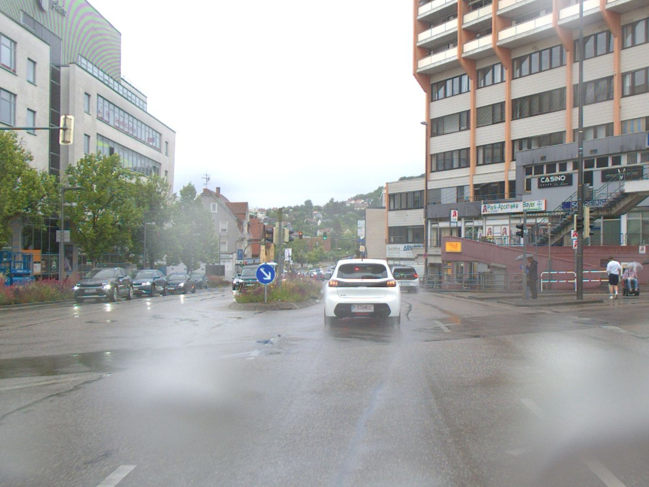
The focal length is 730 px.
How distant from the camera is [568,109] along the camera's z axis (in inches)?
2497

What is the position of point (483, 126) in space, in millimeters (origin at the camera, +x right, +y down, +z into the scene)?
(15972, -11196, 73335)

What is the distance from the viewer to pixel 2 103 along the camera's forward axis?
165 feet

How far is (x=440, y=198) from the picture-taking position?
258ft

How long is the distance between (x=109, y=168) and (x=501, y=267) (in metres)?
32.0

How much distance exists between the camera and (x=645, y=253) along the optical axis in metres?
41.7

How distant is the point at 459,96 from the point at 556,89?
1331 centimetres

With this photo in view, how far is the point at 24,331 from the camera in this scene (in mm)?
16438

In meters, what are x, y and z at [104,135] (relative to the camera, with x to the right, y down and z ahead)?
(-20.95, -9.80, 70.71)

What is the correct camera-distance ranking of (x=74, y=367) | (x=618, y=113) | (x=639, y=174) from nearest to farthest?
(x=74, y=367), (x=639, y=174), (x=618, y=113)

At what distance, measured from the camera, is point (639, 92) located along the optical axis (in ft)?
199

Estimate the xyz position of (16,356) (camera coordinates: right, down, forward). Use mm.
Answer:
(-4858, 1696, 11767)

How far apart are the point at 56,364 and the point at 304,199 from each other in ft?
40.9

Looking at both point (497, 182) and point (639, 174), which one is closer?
point (639, 174)

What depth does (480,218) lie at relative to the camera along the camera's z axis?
6580 cm

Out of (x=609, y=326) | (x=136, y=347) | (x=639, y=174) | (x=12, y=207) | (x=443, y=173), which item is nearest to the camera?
(x=136, y=347)

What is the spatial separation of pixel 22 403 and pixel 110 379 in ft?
5.42

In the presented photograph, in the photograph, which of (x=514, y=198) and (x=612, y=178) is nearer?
(x=612, y=178)

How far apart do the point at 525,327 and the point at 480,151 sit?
2389 inches

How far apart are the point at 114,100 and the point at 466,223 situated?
120 ft

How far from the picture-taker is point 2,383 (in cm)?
918

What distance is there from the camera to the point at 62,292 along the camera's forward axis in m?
37.0

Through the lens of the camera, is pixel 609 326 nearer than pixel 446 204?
Yes
